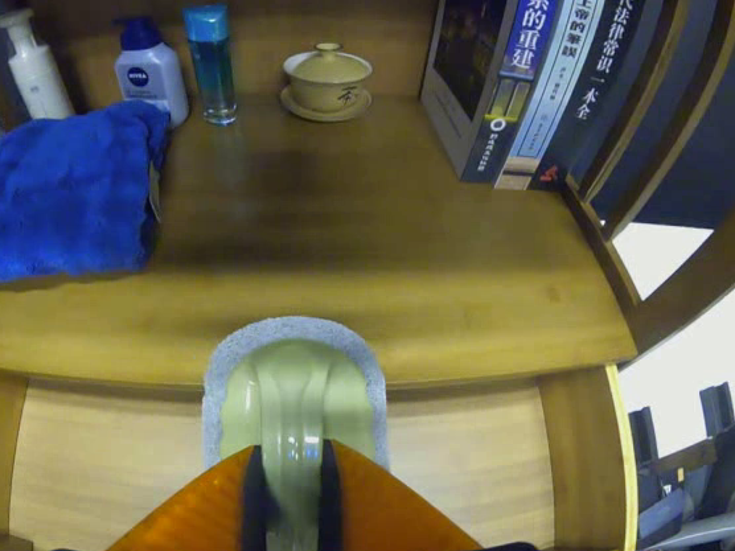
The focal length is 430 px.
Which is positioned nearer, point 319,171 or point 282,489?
point 282,489

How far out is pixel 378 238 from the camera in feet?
1.00

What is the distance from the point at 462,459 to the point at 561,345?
0.464 ft

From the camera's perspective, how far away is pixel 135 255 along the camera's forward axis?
0.816 feet

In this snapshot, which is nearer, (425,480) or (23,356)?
(23,356)

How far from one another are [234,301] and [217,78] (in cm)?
27.3

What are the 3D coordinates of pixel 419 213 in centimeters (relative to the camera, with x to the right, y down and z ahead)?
(4.1, -5.4, 32.6)

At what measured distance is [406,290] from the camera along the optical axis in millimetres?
278

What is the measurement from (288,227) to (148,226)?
10.2cm

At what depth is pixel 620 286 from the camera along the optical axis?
0.916 ft

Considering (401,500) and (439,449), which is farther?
(439,449)

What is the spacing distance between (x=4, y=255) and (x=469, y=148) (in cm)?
36.3

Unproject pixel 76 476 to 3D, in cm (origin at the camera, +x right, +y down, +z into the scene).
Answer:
(-23.6, 20.2, 25.8)

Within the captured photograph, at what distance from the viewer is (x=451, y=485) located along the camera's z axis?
301 mm

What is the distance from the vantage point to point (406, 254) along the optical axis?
0.30 m

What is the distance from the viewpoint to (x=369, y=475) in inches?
4.62

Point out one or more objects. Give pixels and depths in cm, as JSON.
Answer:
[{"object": "countertop", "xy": [358, 238], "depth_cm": 30.4}, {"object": "open drawer", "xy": [95, 471], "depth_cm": 26.6}]

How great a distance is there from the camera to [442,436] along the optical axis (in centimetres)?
32.7
